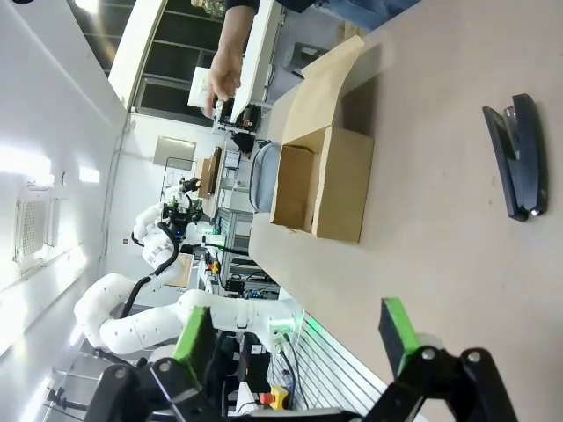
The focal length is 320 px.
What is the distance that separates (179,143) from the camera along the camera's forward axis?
18.949 feet

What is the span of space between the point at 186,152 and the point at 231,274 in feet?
13.31

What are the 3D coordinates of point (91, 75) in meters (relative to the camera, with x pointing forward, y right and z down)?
(3.180, -2.355, -1.777)

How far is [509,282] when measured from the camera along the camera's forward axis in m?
0.25

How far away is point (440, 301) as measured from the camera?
33.7 centimetres

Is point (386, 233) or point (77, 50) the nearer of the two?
point (386, 233)

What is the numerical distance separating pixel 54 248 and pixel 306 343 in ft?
10.91

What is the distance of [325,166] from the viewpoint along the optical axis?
19.30 inches

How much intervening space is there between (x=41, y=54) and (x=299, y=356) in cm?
286.6

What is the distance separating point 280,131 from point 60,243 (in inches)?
134.28

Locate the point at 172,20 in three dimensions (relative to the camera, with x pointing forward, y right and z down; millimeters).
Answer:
(5206, -2158, -3916)

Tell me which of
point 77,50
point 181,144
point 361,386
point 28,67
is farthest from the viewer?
point 181,144

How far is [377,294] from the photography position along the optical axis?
453 mm

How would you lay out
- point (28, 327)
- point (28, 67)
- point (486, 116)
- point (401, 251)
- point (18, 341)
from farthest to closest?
point (28, 327) > point (18, 341) > point (28, 67) > point (401, 251) > point (486, 116)

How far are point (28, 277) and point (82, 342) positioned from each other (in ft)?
6.35

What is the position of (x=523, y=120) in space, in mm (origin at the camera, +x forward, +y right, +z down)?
(224, 223, -90)

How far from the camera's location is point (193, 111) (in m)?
5.78

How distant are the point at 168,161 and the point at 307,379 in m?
5.60

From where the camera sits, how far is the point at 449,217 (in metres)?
0.34

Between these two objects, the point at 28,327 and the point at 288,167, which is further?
the point at 28,327

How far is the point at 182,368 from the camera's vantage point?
92 mm

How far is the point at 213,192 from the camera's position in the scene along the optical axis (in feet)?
8.33

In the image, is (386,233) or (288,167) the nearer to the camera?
(386,233)
